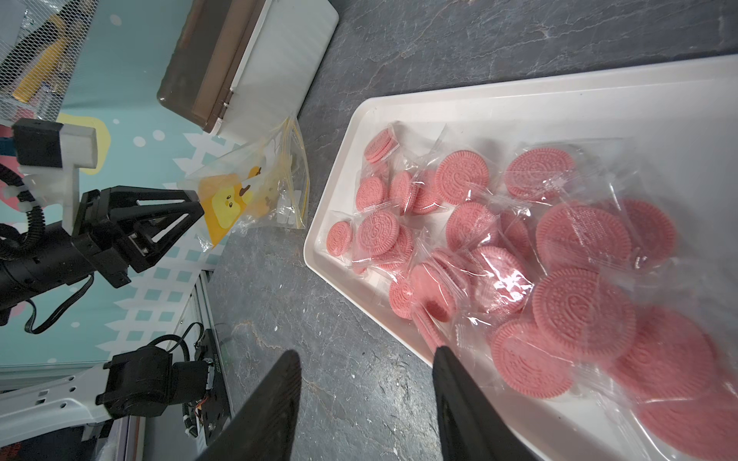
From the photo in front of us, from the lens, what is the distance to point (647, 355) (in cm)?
12.7

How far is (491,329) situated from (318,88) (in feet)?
1.666

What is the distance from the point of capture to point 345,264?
325mm

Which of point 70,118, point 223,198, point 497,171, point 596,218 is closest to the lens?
point 596,218

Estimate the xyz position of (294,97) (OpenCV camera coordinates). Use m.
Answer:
(-0.138, -0.239, 0.529)

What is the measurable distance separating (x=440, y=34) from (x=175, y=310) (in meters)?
0.857

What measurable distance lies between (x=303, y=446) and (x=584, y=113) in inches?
15.99

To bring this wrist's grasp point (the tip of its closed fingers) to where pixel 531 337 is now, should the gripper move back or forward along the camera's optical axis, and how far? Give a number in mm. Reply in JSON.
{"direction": "forward", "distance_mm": 60}

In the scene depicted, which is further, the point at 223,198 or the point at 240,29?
the point at 240,29

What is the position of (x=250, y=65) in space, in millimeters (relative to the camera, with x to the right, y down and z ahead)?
(-199, -260, 459)

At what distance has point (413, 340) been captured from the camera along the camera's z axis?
222 millimetres

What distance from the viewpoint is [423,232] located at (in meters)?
0.238

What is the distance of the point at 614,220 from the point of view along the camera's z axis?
149 millimetres

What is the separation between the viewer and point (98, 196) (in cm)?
26.9

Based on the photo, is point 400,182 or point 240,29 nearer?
point 400,182

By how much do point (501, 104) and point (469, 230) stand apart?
4.62 inches

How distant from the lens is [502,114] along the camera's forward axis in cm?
23.1

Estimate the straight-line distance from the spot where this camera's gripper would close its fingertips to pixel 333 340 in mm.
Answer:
232

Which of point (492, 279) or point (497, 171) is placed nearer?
point (492, 279)

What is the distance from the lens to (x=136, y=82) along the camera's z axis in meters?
0.517

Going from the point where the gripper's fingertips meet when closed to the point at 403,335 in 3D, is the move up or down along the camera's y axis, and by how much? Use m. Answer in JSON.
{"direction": "down", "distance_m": 0.042}

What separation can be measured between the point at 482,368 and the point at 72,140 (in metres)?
0.386

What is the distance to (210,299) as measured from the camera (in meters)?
0.620

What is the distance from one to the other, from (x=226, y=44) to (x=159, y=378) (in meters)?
0.521

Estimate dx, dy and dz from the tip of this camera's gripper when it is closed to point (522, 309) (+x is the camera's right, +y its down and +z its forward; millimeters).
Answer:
(98, -1, 64)

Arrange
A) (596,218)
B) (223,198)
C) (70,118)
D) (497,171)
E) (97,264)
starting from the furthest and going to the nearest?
(70,118) > (223,198) > (97,264) > (497,171) > (596,218)

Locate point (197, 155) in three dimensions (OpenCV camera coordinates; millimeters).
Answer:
(-398, -151, 625)
